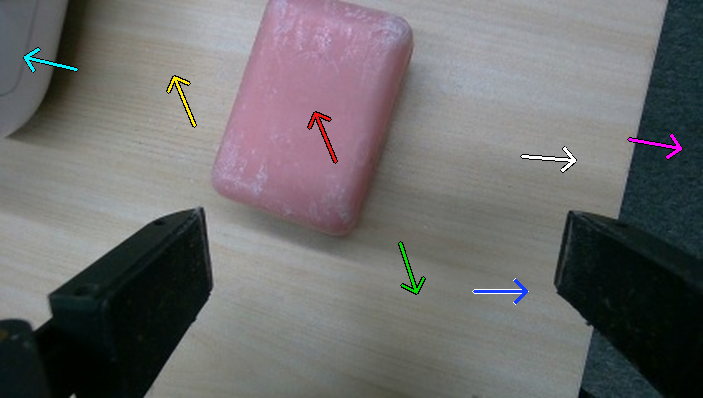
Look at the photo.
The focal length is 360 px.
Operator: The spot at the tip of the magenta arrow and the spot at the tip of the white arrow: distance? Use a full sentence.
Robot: Taking depth into account, the spot at the tip of the magenta arrow and the spot at the tip of the white arrow are 0.748 metres apart.
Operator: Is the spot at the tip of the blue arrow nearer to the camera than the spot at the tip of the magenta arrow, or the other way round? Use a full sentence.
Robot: When the spot at the tip of the magenta arrow and the spot at the tip of the blue arrow are compared by distance to the camera, the closer is the spot at the tip of the blue arrow.
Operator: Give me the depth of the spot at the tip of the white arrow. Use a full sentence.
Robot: The camera's distance to the spot at the tip of the white arrow comes out to 0.135 metres.
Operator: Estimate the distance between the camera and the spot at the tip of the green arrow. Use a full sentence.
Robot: The spot at the tip of the green arrow has a depth from the camera of 0.142 metres.
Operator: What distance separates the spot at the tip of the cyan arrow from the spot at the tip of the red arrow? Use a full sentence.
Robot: distance from the spot at the tip of the cyan arrow to the spot at the tip of the red arrow is roughly 0.112 metres
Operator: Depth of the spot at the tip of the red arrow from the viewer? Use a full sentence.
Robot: The distance from the camera to the spot at the tip of the red arrow is 0.119 metres.
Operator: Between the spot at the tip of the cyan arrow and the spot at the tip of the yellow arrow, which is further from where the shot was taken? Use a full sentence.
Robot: Of the spot at the tip of the yellow arrow and the spot at the tip of the cyan arrow, the one sitting further away is the spot at the tip of the yellow arrow.
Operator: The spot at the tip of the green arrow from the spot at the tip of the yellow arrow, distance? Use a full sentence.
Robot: The direct distance between the spot at the tip of the green arrow and the spot at the tip of the yellow arrow works out to 0.140 metres.
